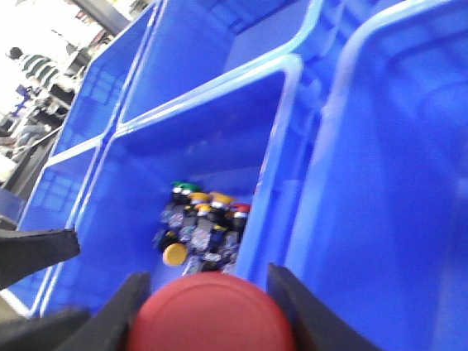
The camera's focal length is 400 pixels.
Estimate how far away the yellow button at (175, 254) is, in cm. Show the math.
Real size ≈ 3.3 cm
Opposite edges: (175, 243), (175, 265)
Size in the image = 265 - 243 = 22 px
Depth = focal length × real size / size in the image = 400 × 3.3 / 22 = 60.0 cm
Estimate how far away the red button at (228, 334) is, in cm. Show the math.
Real size ≈ 3.5 cm
Opposite edges: (130, 334), (291, 334)
Size in the image = 291 - 130 = 161 px
Depth = focal length × real size / size in the image = 400 × 3.5 / 161 = 8.7 cm
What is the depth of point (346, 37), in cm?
36.2
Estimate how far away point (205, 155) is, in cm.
61.2
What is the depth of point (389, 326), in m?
0.281
